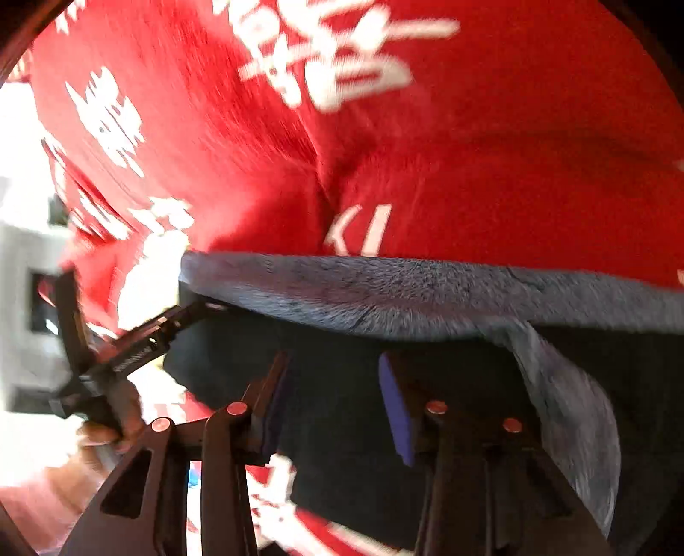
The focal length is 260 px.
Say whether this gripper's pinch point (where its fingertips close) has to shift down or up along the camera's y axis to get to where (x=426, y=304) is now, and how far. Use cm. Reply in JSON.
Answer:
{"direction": "up", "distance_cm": 2.8}

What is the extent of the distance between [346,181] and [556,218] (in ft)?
0.62

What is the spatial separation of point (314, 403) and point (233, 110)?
0.26 meters

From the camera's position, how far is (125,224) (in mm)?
730

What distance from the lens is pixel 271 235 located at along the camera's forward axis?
30.1cm

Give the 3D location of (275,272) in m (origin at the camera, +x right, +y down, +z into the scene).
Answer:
(-0.051, -0.015, 0.219)

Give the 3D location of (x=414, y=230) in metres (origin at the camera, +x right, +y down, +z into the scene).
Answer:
(0.061, -0.047, 0.199)

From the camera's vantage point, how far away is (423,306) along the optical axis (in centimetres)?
15.4

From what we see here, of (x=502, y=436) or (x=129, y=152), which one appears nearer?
(x=502, y=436)

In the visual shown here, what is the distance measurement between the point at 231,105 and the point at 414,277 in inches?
8.29

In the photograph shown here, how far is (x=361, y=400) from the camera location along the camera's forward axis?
0.575 feet

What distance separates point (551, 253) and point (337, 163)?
19.2cm

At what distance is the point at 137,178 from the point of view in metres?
0.33

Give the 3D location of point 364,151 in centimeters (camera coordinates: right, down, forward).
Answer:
(2.5, -12.1, 20.6)

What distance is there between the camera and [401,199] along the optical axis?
0.21m

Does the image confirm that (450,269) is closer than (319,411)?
Yes

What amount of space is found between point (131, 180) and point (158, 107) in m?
0.24

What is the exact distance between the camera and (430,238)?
0.19 meters

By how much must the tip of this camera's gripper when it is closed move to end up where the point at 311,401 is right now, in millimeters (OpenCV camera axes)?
(-21, 52, 68)

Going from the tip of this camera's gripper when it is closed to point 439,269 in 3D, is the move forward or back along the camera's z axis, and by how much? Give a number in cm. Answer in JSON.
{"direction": "forward", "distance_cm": 2.7}

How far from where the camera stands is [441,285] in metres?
0.15

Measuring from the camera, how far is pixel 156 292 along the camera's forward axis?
0.47 metres

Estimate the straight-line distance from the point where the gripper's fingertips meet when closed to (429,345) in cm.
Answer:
6.5

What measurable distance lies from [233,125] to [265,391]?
23.2cm

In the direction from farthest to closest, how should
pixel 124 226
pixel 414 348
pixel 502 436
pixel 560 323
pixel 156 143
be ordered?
pixel 124 226
pixel 156 143
pixel 414 348
pixel 560 323
pixel 502 436

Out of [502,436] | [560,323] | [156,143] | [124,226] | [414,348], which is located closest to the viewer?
[502,436]

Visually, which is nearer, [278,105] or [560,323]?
[560,323]
